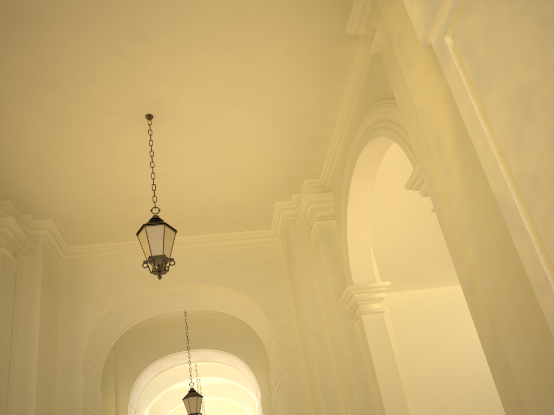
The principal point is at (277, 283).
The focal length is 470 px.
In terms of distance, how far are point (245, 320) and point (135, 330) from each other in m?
4.50

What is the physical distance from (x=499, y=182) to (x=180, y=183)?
6713mm

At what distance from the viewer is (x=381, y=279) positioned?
13.8 metres

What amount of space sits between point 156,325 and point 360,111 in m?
9.21

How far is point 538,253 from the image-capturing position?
1.89m

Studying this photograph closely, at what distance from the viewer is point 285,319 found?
9.39m

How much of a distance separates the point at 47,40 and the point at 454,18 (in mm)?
4871

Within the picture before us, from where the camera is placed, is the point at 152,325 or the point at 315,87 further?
the point at 152,325

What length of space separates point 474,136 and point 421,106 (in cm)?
153

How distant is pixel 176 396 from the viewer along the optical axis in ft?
71.5

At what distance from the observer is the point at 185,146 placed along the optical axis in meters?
7.30

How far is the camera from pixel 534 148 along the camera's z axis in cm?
184

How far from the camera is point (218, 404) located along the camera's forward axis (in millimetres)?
25575

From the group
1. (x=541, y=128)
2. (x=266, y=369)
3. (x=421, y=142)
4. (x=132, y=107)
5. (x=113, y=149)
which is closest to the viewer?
(x=541, y=128)

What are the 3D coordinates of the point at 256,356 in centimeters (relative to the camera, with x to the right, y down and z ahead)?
(-58, 211, 1364)

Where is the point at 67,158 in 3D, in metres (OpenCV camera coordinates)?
(-3.16, -1.88, 7.13)

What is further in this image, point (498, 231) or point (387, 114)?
point (387, 114)

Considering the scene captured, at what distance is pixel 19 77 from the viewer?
5.75 metres

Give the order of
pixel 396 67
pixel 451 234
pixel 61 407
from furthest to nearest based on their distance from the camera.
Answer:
pixel 61 407 → pixel 396 67 → pixel 451 234

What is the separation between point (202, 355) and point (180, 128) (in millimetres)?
8512

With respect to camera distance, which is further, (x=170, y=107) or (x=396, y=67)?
(x=170, y=107)

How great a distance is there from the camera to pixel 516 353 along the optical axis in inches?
110

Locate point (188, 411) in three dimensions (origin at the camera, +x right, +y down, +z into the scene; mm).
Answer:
(-2092, 3042, 11204)
